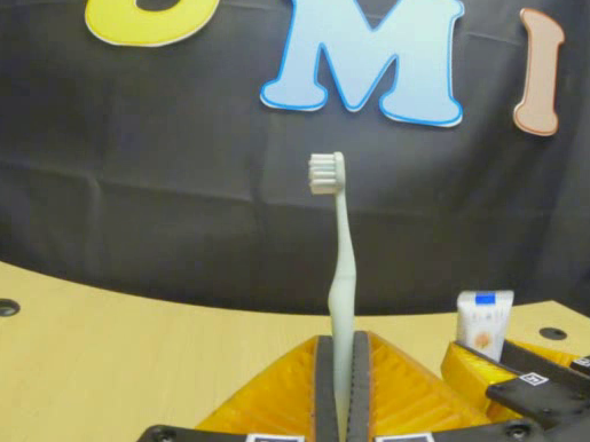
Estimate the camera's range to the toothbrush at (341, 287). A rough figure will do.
Approx. 14 centimeters

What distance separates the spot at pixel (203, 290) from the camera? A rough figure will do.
Approx. 69 centimeters

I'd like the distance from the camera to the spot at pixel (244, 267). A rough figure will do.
Approx. 69 centimeters

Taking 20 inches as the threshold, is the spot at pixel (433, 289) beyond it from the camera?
Yep

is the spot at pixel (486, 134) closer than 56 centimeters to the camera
Nope

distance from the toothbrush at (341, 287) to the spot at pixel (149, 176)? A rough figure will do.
Approx. 59 centimeters

